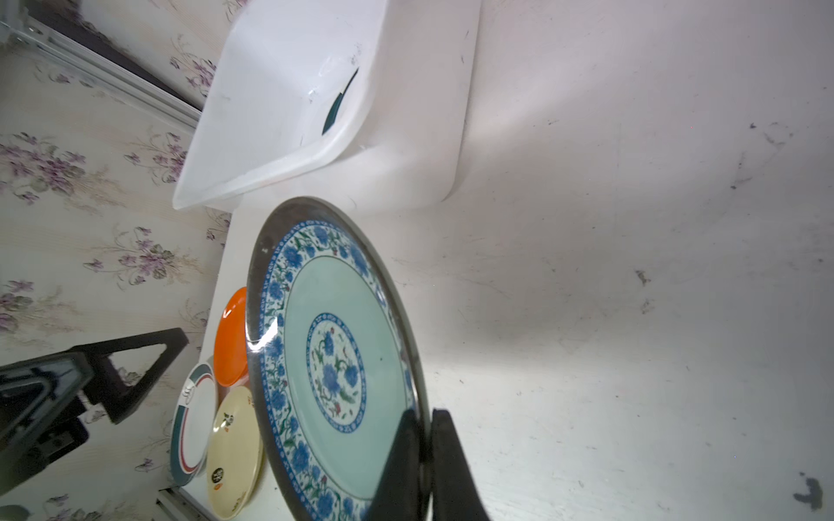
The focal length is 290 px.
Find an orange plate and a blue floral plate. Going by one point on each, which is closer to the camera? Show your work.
Orange plate: pixel (230, 342), depth ≈ 50.6 cm
Blue floral plate: pixel (334, 362), depth ≈ 14.3 cm
Comparison: 14.3 < 50.6
Answer: blue floral plate
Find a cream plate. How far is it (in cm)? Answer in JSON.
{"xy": [236, 447], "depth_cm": 43.3}
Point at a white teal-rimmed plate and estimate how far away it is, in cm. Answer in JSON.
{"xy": [195, 409], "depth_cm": 54.1}
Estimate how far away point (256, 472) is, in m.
0.373
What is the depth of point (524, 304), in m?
0.232
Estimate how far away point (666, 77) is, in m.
0.210
